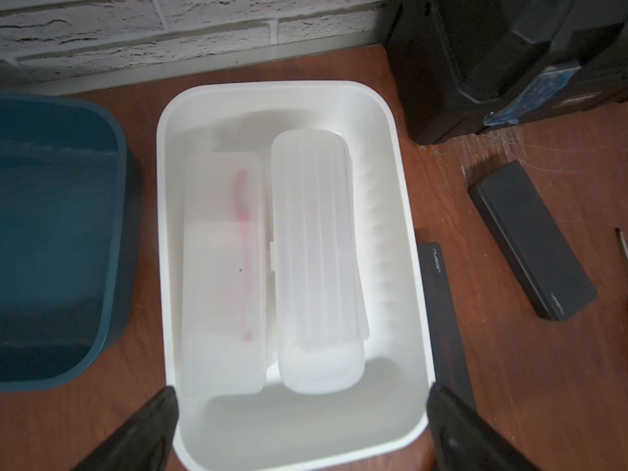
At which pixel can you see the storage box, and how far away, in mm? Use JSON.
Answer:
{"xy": [400, 229], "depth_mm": 284}

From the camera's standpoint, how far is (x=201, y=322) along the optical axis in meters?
0.218

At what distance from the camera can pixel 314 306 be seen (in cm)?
23.8

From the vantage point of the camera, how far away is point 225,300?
225 mm

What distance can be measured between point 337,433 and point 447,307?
0.606 ft

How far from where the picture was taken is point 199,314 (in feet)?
0.717

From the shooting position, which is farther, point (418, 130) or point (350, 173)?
point (418, 130)

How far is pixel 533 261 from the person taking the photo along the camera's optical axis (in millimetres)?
349

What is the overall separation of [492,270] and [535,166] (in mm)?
163

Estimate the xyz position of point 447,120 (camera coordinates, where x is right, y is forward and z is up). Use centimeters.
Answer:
(14.9, 30.4, 12.0)

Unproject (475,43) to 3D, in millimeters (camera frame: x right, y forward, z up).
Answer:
(142, 242, 158)

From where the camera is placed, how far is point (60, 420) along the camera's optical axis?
0.907 feet

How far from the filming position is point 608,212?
0.401 m

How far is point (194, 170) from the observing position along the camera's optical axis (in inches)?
9.26

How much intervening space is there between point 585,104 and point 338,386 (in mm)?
487

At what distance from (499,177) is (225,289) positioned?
370 millimetres

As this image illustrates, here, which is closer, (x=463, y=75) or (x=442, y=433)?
(x=442, y=433)

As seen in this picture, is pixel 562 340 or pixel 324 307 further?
pixel 562 340
